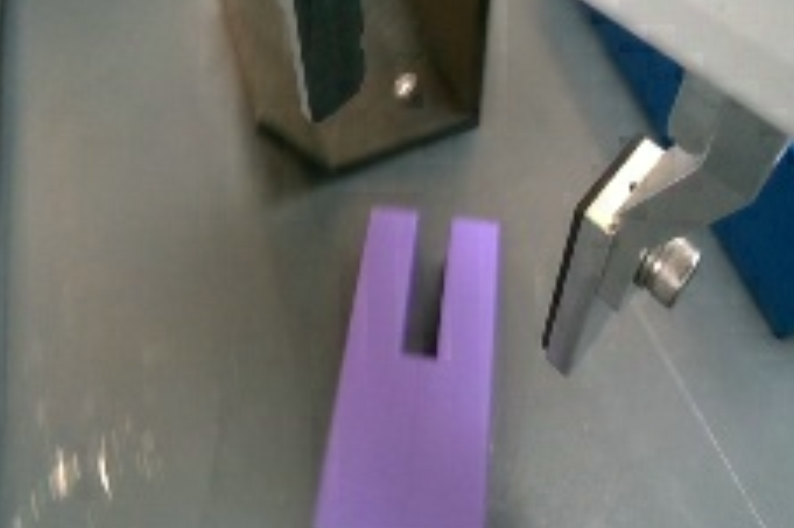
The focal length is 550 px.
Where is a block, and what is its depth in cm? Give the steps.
Position in the image: (407, 459)
Endpoints: (339, 384), (492, 404)
Apparent size = sqrt((492 - 339)**2 + (404 - 384)**2) = 154 px
Real size ~ 5.2 cm
Depth = focal length * real size / apparent size = 550 * 5.2 / 154 = 18.6 cm
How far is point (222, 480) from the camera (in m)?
0.192
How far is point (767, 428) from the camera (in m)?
0.199
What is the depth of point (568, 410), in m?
0.203
